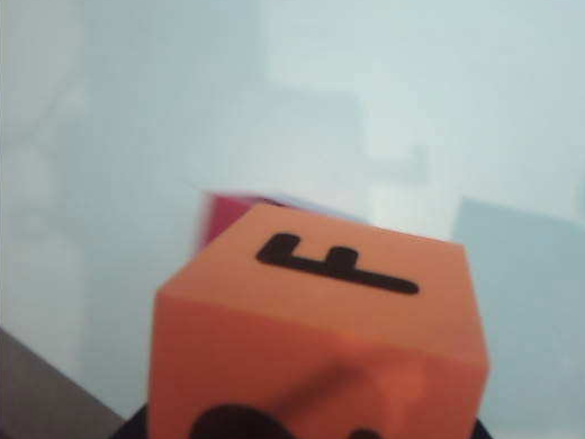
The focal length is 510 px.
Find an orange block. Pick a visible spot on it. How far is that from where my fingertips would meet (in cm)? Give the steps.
Where the fingertips would meet: pixel (313, 396), depth ≈ 9.6 cm
Orange block: pixel (322, 347), depth ≈ 7.7 cm
Ahead = object depth - fingertip depth = 7.7 - 9.6 = -1.9 cm
Right of the fingertips ≈ 0.3 cm
Down from the fingertips ≈ -1.5 cm
Straight-line distance = √(ahead² + right² + down²) = √((-1.9)² + 0.3² + (-1.5)²) = 2.4 cm
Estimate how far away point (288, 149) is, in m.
0.265
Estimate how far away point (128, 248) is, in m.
0.289
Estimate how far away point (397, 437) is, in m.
0.081
